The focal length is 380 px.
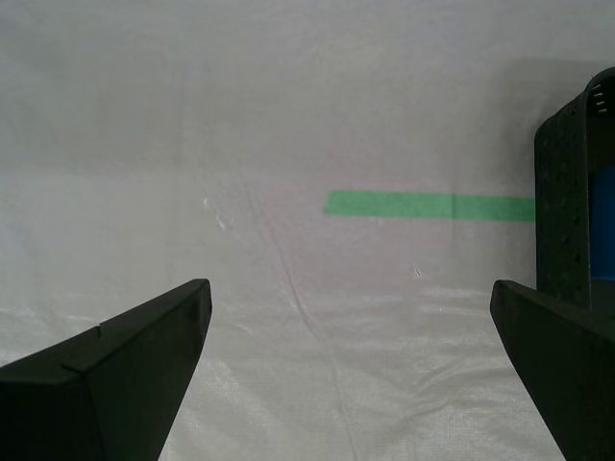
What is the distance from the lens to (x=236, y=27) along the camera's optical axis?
287 millimetres

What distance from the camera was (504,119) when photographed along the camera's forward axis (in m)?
0.281

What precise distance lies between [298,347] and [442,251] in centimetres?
12.3

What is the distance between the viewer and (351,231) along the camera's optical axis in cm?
27.2

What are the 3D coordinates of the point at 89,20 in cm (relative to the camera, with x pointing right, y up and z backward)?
(-17.3, 16.4, -28.7)

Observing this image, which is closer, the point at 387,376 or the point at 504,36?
the point at 387,376

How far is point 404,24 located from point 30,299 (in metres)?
0.342

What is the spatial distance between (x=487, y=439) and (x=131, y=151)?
1.075 ft

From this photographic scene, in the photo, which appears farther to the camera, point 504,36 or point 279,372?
point 504,36

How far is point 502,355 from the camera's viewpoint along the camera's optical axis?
265 millimetres

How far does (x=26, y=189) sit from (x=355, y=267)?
246mm

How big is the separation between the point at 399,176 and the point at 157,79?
0.641 feet

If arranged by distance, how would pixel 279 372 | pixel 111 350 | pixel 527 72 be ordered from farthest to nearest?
pixel 527 72, pixel 279 372, pixel 111 350

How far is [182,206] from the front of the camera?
0.895 feet

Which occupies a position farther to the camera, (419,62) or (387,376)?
(419,62)

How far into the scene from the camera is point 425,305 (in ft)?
0.877

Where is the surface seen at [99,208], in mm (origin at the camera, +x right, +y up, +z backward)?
(-157, 18, -272)

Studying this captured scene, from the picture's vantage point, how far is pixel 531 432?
261 mm

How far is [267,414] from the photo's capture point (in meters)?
0.259

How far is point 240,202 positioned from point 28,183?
157 millimetres

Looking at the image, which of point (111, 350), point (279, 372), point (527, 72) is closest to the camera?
point (111, 350)

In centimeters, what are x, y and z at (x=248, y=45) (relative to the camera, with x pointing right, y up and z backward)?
(-5.1, 14.4, -28.6)

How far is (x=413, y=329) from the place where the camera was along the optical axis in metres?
0.266
